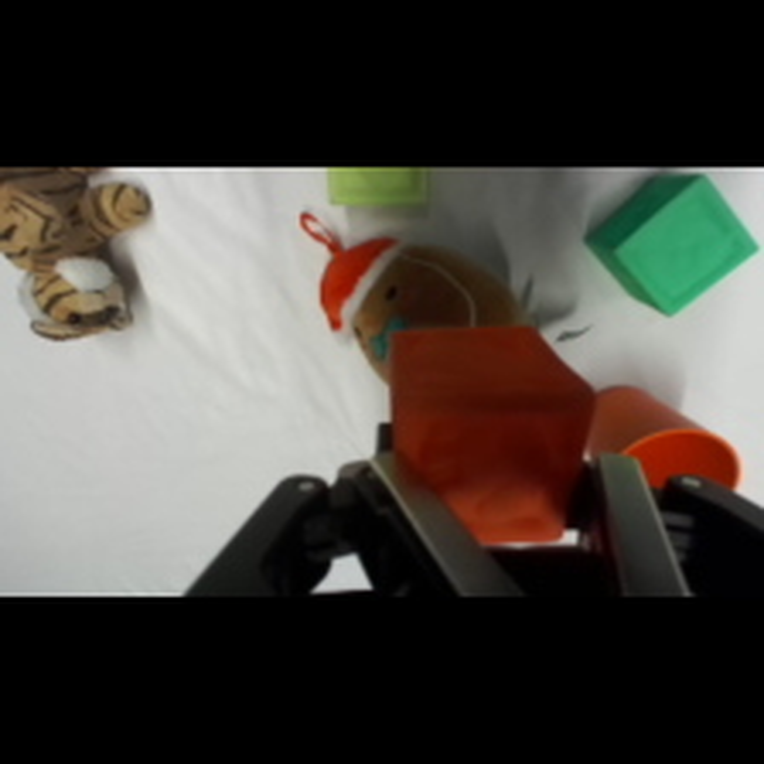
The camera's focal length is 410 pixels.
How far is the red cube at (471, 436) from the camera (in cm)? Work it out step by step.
Physical size ≈ 5.2 cm
Edges: (393, 436), (584, 436)
Size in the image = 584 − 393 = 191 px
Distance = focal length × physical size / size in the image = 410 × 5.2 / 191 = 11.2 cm
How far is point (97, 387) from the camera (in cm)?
35.9
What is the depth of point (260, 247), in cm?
30.0
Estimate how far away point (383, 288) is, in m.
0.24
